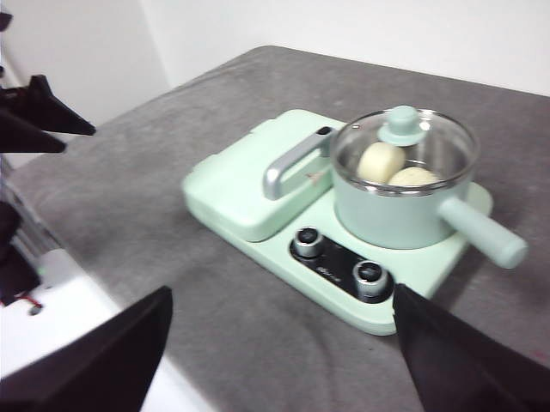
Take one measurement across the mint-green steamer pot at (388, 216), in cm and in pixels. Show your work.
Actual size ≈ 15.2 cm
Edges: (395, 248), (418, 110)
Size in pixels = sqrt((418 - 395)^2 + (248 - 110)^2) = 140 px
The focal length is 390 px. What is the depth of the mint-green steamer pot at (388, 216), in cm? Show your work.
Distance from the camera = focal length * actual size / size in pixels = 390 * 15.2 / 140 = 42.3 cm
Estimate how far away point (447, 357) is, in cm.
8.8
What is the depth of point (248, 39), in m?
1.205
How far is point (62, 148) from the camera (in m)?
0.364
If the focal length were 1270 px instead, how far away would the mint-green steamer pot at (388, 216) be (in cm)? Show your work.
Distance from the camera = focal length * actual size / size in pixels = 1270 * 15.2 / 140 = 137.9 cm
